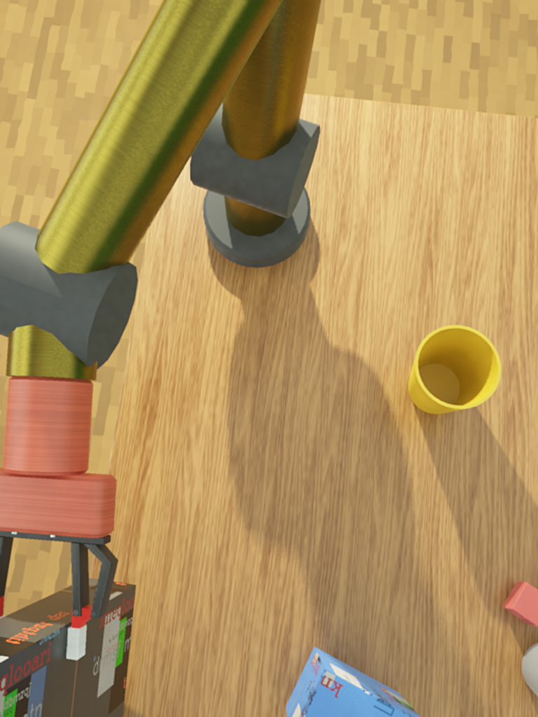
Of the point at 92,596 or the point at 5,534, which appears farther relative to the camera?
the point at 92,596

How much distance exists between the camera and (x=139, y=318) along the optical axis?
876 mm

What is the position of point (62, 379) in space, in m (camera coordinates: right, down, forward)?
(-0.165, 0.017, 0.603)

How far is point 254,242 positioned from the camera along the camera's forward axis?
86.3cm

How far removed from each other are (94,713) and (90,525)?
0.651 ft

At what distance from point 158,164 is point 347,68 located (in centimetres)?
146.5

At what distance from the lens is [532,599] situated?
772 mm

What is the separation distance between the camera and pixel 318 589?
80.3 centimetres

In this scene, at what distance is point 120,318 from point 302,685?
1.296 ft

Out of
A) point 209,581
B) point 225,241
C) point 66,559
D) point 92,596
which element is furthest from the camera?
point 66,559

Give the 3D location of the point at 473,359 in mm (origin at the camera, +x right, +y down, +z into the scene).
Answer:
(219, 1, 805)

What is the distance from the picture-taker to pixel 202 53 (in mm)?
534

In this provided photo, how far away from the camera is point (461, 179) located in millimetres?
922

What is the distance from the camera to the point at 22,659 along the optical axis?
53.7cm

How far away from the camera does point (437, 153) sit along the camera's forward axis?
930 mm

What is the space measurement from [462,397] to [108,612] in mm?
434

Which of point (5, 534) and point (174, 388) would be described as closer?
point (5, 534)
